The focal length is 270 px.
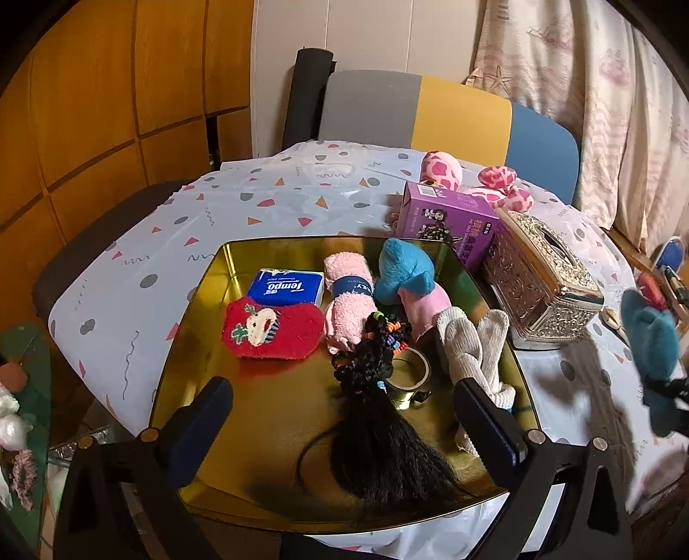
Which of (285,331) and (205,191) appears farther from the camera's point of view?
(205,191)

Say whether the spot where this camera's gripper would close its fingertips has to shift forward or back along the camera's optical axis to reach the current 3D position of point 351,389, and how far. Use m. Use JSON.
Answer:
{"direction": "forward", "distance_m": 0.058}

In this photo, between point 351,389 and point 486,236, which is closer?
point 351,389

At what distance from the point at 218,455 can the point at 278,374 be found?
9.3cm

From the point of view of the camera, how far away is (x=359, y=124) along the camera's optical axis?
86.9 cm

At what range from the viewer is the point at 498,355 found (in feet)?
0.583

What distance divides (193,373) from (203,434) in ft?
0.516

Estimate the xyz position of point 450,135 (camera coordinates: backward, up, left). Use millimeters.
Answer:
(-794, 624, -408)

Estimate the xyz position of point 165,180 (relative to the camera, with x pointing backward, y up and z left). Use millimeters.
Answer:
(-768, 462, 678)

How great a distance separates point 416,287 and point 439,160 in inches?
10.04

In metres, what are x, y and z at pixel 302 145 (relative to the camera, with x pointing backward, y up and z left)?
(-0.809, 0.545, 0.141)

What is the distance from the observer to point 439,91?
724mm

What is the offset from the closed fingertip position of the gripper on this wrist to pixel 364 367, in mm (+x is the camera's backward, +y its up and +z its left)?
(-56, -13, -17)

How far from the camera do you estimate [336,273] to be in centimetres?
27.6

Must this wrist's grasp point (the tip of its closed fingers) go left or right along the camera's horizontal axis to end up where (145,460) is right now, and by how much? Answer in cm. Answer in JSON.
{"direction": "left", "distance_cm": 5.5}

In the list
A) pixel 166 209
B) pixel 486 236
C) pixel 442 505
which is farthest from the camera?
pixel 166 209

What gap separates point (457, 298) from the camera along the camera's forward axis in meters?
0.280

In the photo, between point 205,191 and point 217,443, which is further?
point 205,191

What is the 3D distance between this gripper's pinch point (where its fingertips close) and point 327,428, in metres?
0.094

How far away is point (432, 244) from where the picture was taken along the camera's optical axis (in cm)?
30.4

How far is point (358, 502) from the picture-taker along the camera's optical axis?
152 mm

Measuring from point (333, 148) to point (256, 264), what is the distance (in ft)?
2.125

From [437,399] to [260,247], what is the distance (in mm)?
250

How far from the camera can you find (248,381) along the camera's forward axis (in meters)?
0.219

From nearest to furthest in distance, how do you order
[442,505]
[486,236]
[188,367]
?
[442,505] → [188,367] → [486,236]

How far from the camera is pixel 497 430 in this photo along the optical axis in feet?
0.227

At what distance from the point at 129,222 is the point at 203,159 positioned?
2.227 ft
